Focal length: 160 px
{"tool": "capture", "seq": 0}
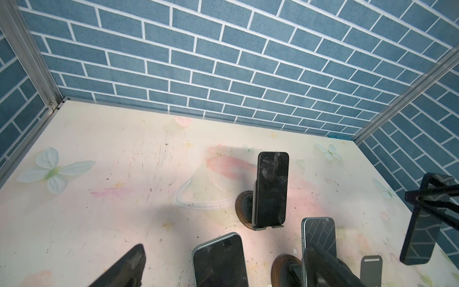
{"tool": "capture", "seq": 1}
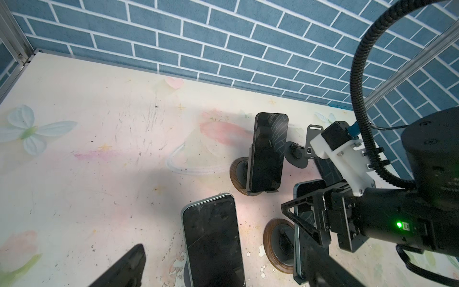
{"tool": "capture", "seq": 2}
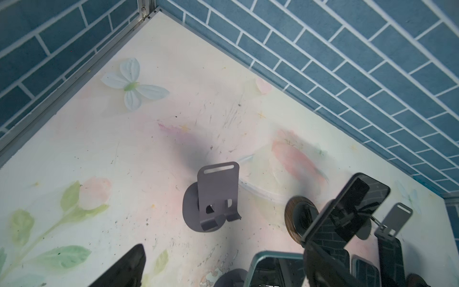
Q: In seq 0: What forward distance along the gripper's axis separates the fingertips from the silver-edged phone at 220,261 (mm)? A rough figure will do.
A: It's 68 millimeters.
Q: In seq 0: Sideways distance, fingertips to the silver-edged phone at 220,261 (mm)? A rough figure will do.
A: 2 millimeters to the left, roughly.
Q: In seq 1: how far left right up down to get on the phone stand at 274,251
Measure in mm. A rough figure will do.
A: 104 millimeters to the right and 207 millimeters down, then it's aligned.
